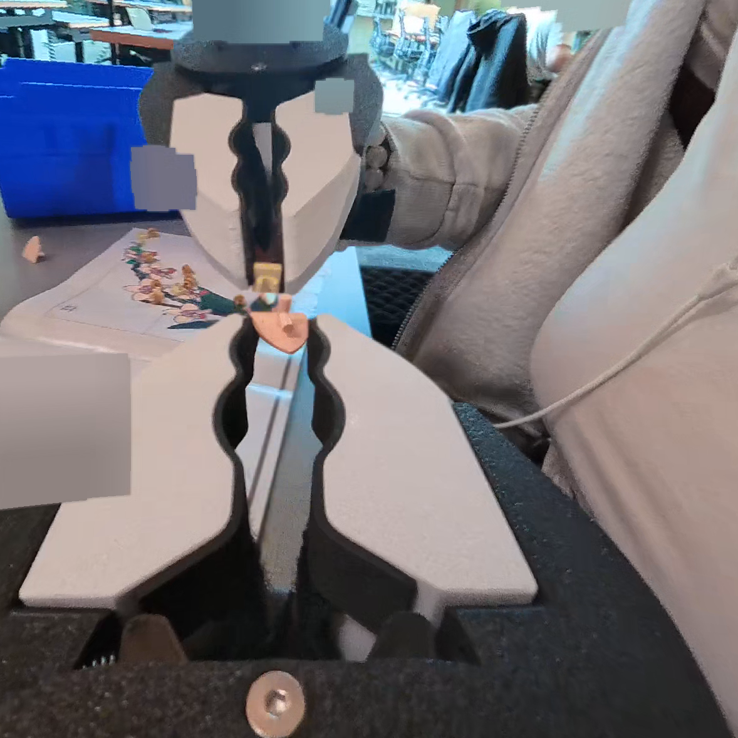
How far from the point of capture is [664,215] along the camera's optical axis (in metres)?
0.242

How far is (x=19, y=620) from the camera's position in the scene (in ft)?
0.180

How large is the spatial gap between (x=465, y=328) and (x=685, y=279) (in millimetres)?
112

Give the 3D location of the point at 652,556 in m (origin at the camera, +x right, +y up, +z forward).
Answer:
(0.096, -0.066, 0.205)

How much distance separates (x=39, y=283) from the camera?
310mm

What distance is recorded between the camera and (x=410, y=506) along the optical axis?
7.8cm

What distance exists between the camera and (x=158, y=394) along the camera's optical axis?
0.092 meters

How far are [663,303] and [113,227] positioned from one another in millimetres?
398

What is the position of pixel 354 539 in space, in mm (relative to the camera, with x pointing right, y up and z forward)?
(-3, -24, 71)

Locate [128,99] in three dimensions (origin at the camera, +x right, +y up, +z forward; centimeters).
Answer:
(-19.0, 21.1, 36.0)

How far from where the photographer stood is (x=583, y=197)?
0.277 m

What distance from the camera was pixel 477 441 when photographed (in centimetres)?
9.1

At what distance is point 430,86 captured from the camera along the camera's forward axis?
4.545m

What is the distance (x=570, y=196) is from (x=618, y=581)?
24.5cm

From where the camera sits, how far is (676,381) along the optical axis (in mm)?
208
